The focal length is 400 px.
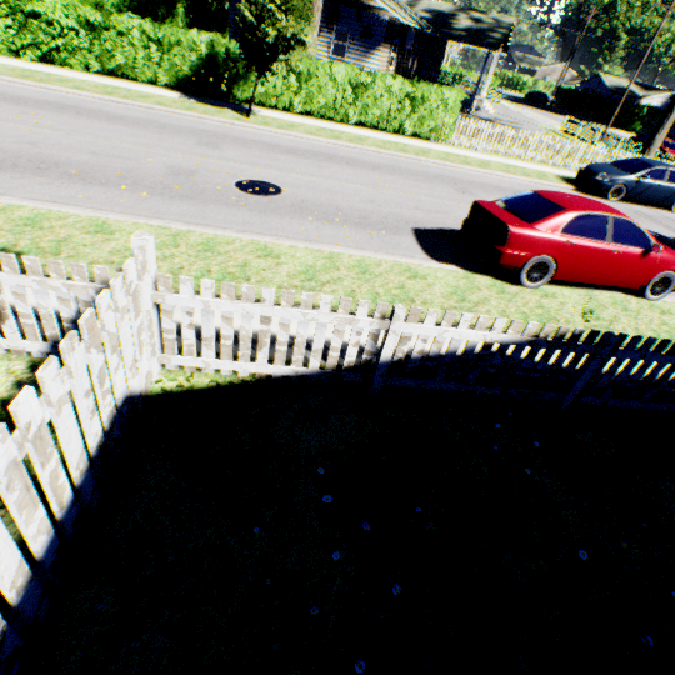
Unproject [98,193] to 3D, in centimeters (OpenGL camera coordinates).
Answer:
(-468, 285, -784)

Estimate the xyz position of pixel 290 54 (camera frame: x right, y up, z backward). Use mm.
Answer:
(-1583, 9597, -13054)

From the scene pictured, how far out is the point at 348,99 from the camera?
16.8 meters

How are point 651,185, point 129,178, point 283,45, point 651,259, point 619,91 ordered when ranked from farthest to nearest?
point 619,91, point 651,185, point 283,45, point 129,178, point 651,259

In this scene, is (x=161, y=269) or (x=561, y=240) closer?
(x=161, y=269)

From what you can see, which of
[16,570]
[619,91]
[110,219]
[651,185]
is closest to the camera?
[16,570]

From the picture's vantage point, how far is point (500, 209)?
7696mm

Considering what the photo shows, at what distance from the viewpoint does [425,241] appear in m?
8.88

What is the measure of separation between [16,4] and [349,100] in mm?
12831

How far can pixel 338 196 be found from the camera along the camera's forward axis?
1011cm

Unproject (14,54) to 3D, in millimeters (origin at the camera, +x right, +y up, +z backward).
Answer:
(-12739, 11205, -15608)

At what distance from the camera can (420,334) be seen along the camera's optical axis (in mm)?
4378

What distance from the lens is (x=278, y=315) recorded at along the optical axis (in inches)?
161

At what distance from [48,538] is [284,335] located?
2.44 metres

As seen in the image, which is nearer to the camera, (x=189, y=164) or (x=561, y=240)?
(x=561, y=240)

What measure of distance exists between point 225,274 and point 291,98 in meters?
14.0

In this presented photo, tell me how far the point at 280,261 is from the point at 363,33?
2208 centimetres

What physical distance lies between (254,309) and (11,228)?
481 cm

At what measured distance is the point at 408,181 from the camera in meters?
12.4

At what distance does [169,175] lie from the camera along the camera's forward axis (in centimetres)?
917

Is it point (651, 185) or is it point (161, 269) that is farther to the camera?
point (651, 185)

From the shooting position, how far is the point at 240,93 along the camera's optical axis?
16.5m

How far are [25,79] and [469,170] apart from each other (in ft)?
51.9
